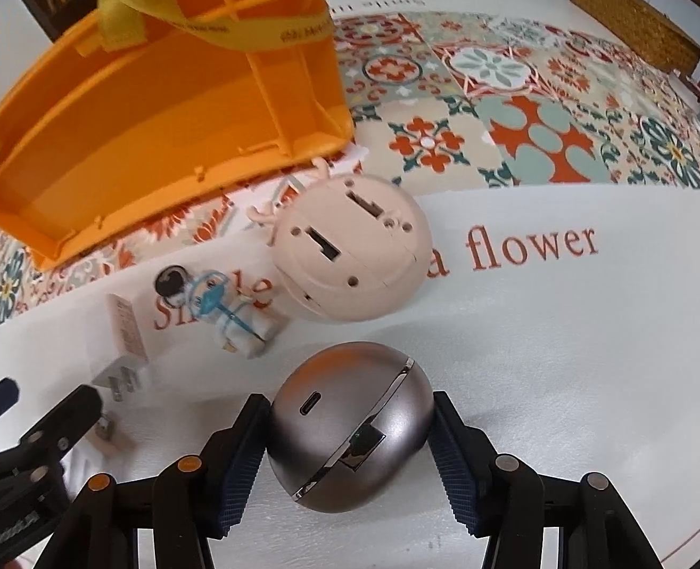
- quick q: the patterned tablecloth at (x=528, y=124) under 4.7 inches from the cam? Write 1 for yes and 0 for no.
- 0
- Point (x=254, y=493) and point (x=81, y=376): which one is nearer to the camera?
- Point (x=254, y=493) is closest.
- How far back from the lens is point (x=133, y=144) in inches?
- Point (x=133, y=144) sits about 5.9 inches away.
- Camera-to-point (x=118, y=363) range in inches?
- Around 5.8 inches.
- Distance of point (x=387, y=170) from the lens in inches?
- I'd say 7.5 inches.
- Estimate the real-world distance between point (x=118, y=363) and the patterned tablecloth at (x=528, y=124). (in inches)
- roughly 12.3 inches
